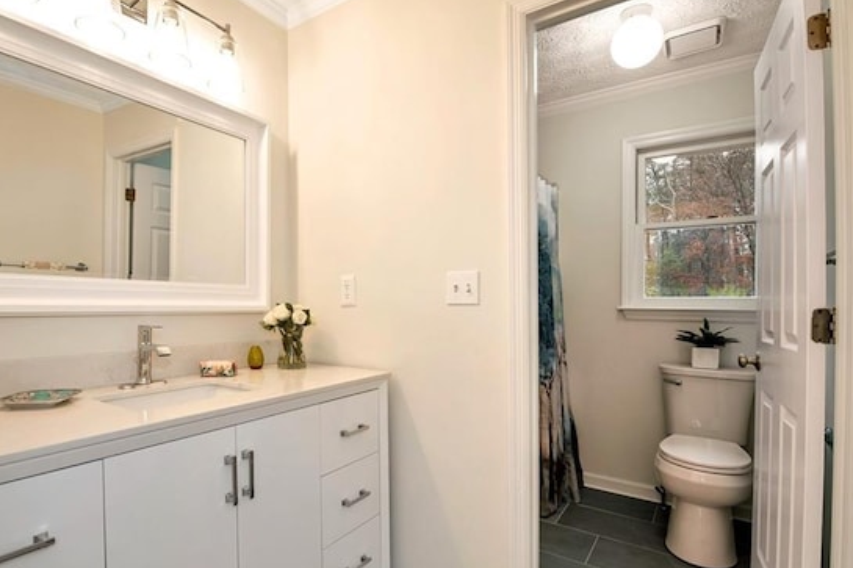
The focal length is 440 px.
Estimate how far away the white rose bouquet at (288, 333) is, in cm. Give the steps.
Endpoints: (286, 302), (286, 369)
Actual size ≈ 26.7 cm
Apparent size = 369 − 302 = 67 px
Depth = focal length × actual size / apparent size = 440 × 26.7 / 67 = 175.3 cm
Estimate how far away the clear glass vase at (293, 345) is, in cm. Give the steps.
Endpoints: (293, 326), (293, 369)
Actual size ≈ 17.2 cm
Apparent size = 369 − 326 = 43 px
Depth = focal length × actual size / apparent size = 440 × 17.2 / 43 = 176.0 cm
